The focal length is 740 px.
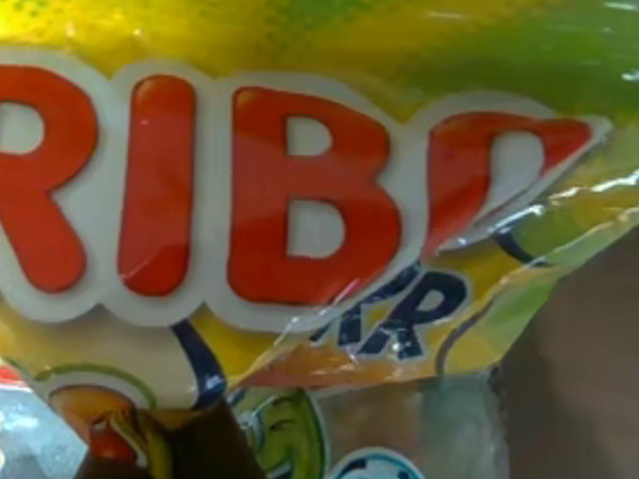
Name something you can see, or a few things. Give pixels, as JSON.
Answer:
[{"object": "Haribo bag", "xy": [122, 183]}]

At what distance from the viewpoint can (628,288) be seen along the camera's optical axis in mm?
139

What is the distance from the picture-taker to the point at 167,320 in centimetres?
8.1

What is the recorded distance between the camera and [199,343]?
3.25 inches

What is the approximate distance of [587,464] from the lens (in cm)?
15.2

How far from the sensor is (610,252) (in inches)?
5.35

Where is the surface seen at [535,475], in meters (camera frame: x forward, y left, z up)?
(0.152, -0.038, -0.043)

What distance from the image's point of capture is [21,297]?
0.256 ft

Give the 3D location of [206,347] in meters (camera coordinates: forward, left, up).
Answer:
(0.083, 0.013, -0.012)

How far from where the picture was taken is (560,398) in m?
0.15

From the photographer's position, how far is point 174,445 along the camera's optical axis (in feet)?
0.26
